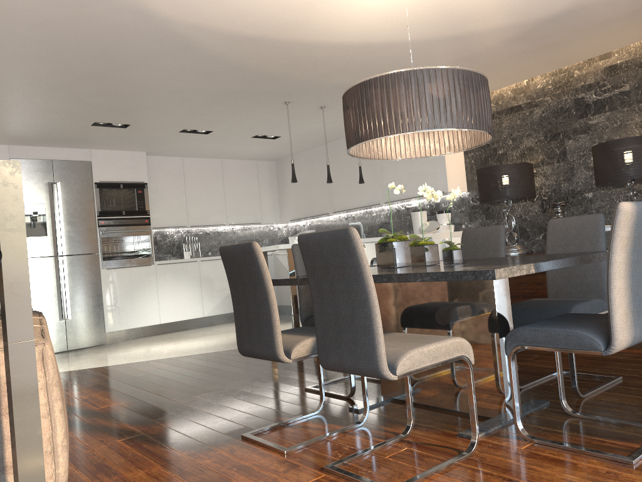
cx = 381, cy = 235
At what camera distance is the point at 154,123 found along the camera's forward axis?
20.1ft

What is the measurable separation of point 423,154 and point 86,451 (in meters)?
2.42

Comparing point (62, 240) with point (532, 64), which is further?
point (62, 240)

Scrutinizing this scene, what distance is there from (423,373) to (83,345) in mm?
5510

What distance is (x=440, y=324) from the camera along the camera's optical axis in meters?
2.88

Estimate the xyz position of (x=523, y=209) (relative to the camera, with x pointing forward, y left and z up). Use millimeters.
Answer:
(6115, -1570, 283)

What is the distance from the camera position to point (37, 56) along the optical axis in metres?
4.01

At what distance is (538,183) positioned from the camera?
19.5ft

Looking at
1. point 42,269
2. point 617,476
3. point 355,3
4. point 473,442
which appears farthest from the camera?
point 42,269

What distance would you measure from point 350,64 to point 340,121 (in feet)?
6.68

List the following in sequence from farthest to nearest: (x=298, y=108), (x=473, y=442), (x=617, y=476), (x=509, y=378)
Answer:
(x=298, y=108)
(x=509, y=378)
(x=473, y=442)
(x=617, y=476)

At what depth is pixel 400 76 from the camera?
2639mm

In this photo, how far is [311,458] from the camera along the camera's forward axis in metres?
2.39

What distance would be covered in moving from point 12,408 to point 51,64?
336 cm

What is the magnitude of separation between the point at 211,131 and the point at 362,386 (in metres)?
4.88

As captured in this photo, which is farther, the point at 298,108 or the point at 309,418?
the point at 298,108

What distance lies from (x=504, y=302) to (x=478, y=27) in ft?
8.21

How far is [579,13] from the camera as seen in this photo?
4.15m

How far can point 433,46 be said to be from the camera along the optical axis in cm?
456

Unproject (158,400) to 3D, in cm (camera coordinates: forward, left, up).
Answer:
(372, 150, -111)

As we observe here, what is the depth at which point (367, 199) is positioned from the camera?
7.52 meters

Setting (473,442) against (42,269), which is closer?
(473,442)

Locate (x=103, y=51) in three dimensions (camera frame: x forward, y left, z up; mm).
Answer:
(4030, 2029, 1341)
